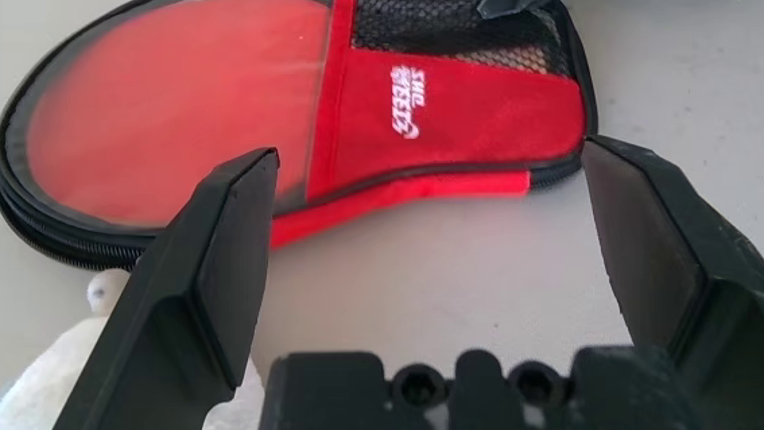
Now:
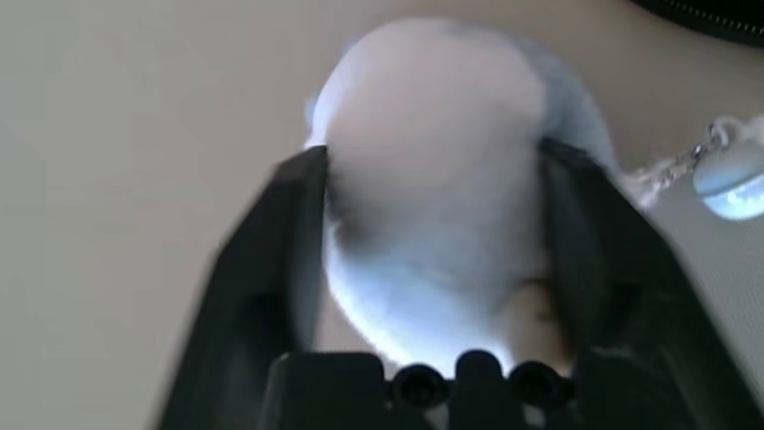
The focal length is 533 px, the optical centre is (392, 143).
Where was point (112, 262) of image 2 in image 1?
out of view
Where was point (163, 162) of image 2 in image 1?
[6, 300]
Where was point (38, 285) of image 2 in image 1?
out of view
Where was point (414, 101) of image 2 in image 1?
hidden
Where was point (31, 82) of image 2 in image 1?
out of view
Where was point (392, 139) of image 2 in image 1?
hidden
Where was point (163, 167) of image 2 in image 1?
[5, 305]
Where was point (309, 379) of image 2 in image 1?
on the gripper
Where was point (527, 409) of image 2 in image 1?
on the gripper
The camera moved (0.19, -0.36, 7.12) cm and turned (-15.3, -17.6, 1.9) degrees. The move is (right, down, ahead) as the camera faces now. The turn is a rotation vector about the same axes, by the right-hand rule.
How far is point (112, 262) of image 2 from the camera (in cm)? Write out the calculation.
In image 1: out of view, so can't triangulate
Estimated depth ≈ 19.6 cm
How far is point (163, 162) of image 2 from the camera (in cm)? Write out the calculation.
In image 1: (6, 300)
Lens distortion: small
Without the rotation = (6, 300) rotated by (15.3, 17.6, -1.9) degrees = (227, 149)
Shift in x = 227 - 163 = 64 px
Pixels from centre = 227 - 392 = -165 px
Depth = (focal length × move right - pixels from centre × move ahead) / shift = (533 × 0.19 - (-165) × 7.12) / 64 = (101.27 - (-1174.8)) / 64 = 1276.07 / 64 = 19.9 cm
